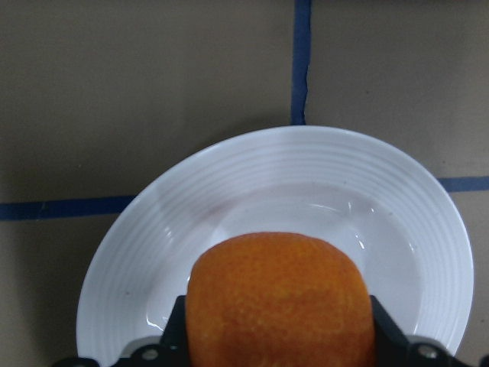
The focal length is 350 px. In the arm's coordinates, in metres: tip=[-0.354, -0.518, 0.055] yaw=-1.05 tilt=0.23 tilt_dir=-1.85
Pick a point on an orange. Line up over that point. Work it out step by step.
Orange: pixel (277, 300)
Where the gripper would land: (251, 255)
Error right in the image ≈ -0.007 m (measured in the arm's xy plane; from this camera angle, the point appears right of the landing spot)
Error up in the image ≈ 0.027 m (measured in the arm's xy plane; from this camera angle, the point appears below the landing spot)
Image right, in the arm's axes = (cos(yaw), sin(yaw)) = (cos(-1.05), sin(-1.05)) = (0.498, -0.867)
Image up, in the arm's axes = (-sin(yaw), cos(yaw)) = (0.867, 0.498)
Move = error right * image right + error up * image up = -0.007 * (0.498, -0.867) + 0.027 * (0.867, 0.498) = (0.020, 0.020) m
Target = tip + move = (-0.354, -0.518) + (0.020, 0.020) = (-0.334, -0.498) m
Distance to move = sqrt(0.020^2 + 0.020^2) = 0.028 m
Lined up to begin with (within 0.02 m)? 0.028 >= 0.02, so no
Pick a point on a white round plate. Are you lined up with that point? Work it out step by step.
White round plate: pixel (340, 186)
Where the gripper would land: (251, 255)
Error right in the image ≈ 0.045 m
Error up in the image ≈ 0.046 m
Image right, in the arm's axes = (cos(yaw), sin(yaw)) = (cos(-1.05), sin(-1.05)) = (0.498, -0.867)
Image up, in the arm's axes = (-sin(yaw), cos(yaw)) = (0.867, 0.498)
Move = error right * image right + error up * image up = 0.045 * (0.498, -0.867) + 0.046 * (0.867, 0.498) = (0.062, -0.016) m
Target = tip + move = (-0.354, -0.518) + (0.062, -0.016) = (-0.292, -0.534) m
Distance to move = sqrt(0.062^2 + (-0.016)^2) = 0.064 m
Lined up (within 0.02 m)? 0.064 >= 0.02, so no
